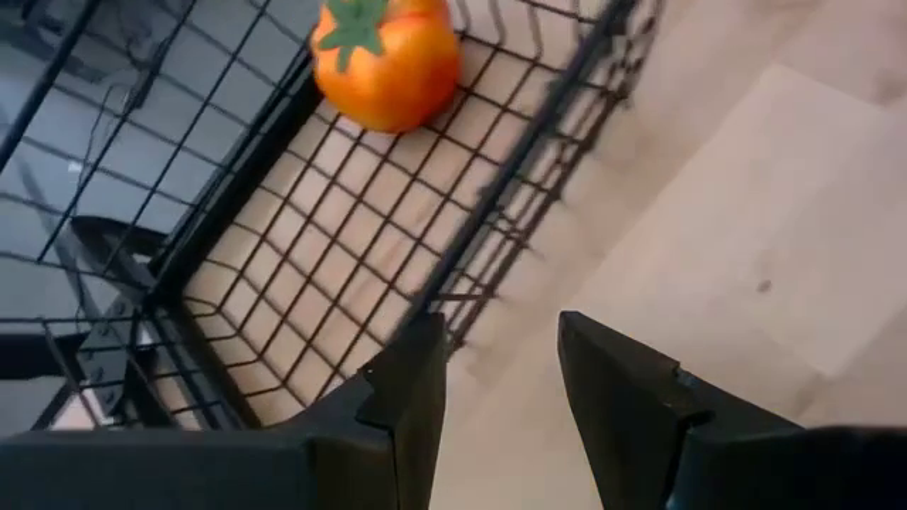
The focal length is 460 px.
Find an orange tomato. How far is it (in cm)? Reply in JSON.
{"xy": [386, 43], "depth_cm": 21.5}
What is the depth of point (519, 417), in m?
0.213
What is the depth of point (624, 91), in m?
0.222
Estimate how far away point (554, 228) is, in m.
0.223
